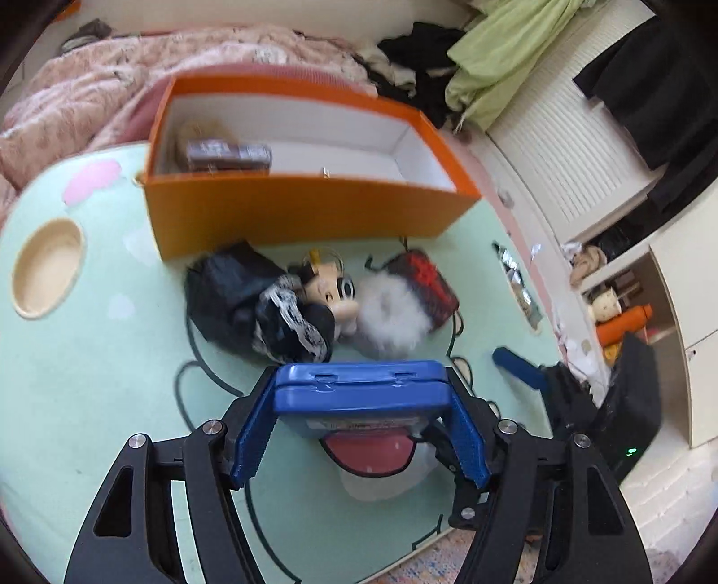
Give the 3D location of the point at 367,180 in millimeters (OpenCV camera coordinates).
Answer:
(6, -68, 146)

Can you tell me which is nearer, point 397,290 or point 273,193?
point 273,193

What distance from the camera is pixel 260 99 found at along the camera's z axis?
0.520ft

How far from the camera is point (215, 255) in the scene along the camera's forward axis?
12.9 centimetres

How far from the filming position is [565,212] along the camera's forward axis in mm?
693

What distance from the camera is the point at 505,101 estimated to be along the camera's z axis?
718 mm

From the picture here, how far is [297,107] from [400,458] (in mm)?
266

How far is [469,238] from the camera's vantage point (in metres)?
0.288

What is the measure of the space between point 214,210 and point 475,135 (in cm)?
118.4

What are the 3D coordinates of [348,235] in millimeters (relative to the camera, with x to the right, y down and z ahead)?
(-6, -48, 201)

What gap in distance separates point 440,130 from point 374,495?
46.02 inches

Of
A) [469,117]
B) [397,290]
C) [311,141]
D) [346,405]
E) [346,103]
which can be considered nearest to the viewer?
[346,405]

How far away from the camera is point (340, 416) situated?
0.292ft

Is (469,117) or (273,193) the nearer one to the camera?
(273,193)

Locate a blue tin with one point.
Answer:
(361, 395)

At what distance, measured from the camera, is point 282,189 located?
13.1cm

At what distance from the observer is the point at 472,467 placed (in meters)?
0.066

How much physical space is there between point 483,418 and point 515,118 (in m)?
1.155
